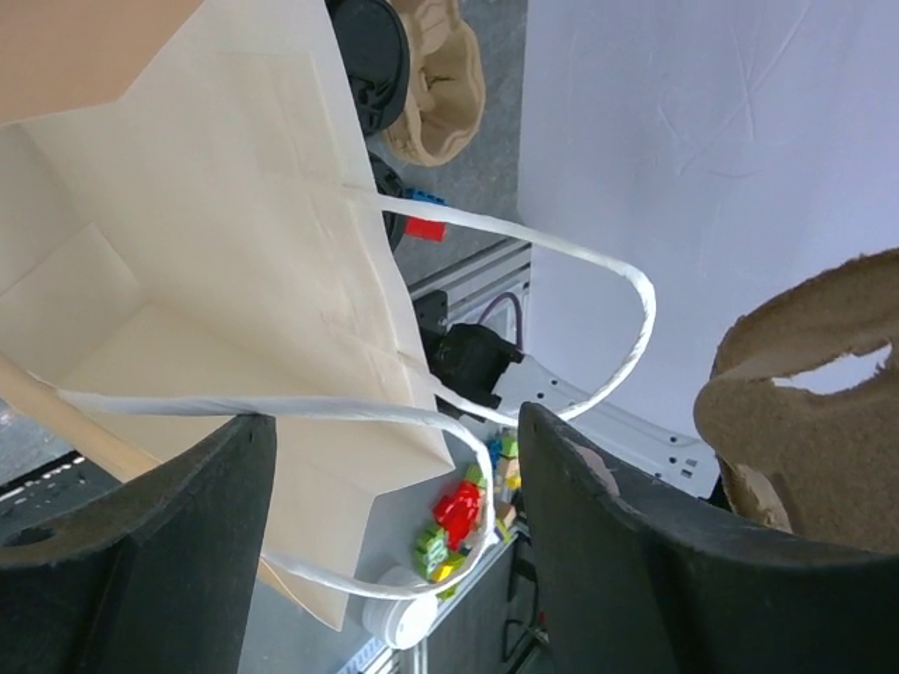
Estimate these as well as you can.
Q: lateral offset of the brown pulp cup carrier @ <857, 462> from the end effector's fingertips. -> right: 86 mm
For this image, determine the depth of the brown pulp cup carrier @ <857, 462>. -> 111 mm
